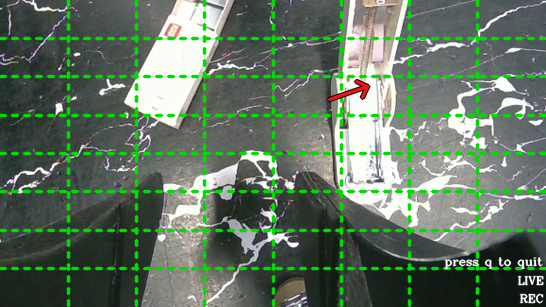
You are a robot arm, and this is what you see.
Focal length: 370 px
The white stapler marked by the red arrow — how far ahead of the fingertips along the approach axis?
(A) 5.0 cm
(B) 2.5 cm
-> (A) 5.0 cm
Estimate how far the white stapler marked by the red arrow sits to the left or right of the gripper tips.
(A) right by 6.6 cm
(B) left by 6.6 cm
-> (A) right by 6.6 cm
